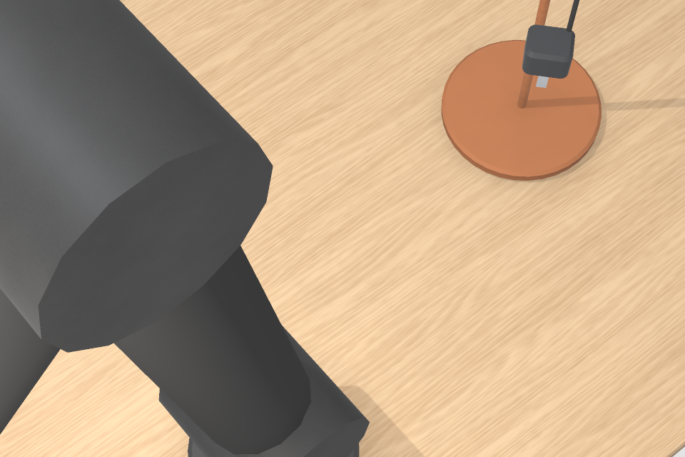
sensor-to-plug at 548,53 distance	70.9 centimeters
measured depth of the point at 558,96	113.1 centimeters
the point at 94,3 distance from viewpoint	44.0 centimeters
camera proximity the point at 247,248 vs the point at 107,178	the point at 107,178
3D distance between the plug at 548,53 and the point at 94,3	34.3 centimeters
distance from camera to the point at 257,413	72.9 centimeters
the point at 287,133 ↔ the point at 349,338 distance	21.5 centimeters
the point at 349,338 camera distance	104.4 centimeters
